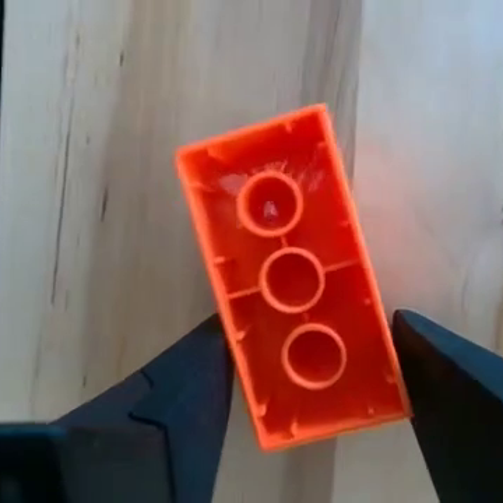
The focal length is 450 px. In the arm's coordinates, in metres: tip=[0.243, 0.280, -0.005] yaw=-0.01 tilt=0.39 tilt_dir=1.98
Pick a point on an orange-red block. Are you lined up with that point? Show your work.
Orange-red block: at (292, 280)
Where the gripper would land: (321, 329)
Gap right in the image ≈ -0.003 m
Gap up in the image ≈ 0.014 m
Image right, in the arm's axes = (cos(yaw), sin(yaw)) = (cos(-0.01), sin(-0.01)) = (1.000, -0.010)
Image up, in the arm's axes = (-sin(yaw), cos(yaw)) = (0.010, 1.000)
Move = gap right × image right + gap up × image up = -0.003 × (1.000, -0.010) + 0.014 × (0.010, 1.000) = (-0.003, 0.014) m
New position = tip + move = (0.243, 0.280) + (-0.003, 0.014) = (0.240, 0.294) m
Length of the move = √((-0.003)² + 0.014²) = 0.014 m
Lined up (within 0.02 m)? 0.014 < 0.02, so yes
